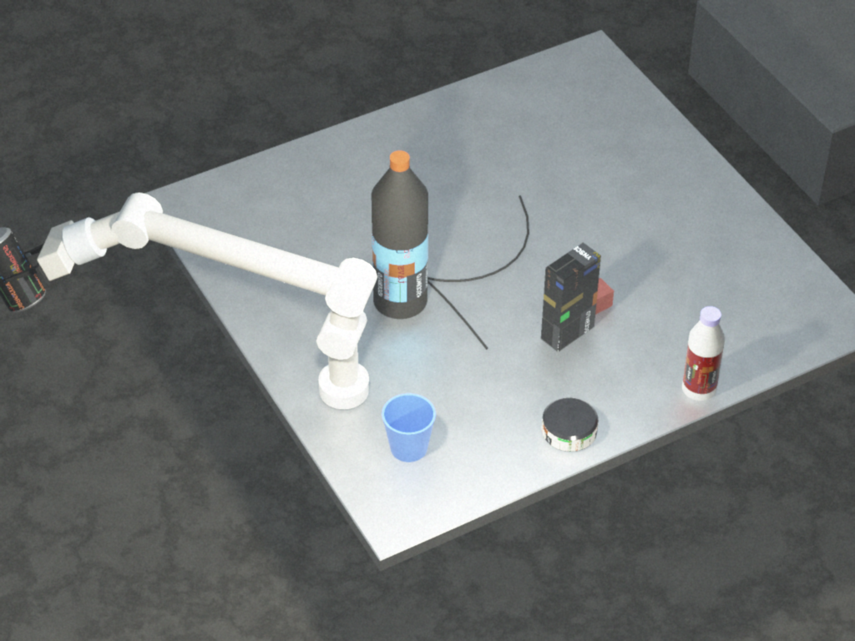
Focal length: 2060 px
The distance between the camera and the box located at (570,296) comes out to 10.5 ft.
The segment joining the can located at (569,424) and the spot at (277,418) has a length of 3.5 ft.
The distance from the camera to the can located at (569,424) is 10.2 ft.
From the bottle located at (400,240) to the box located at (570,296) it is 0.9 ft.
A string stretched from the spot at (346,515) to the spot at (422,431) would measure 0.6 ft.
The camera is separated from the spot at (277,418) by 13.3 ft.
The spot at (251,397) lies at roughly 13.4 ft from the camera.
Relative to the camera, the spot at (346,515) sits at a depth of 10.0 ft.
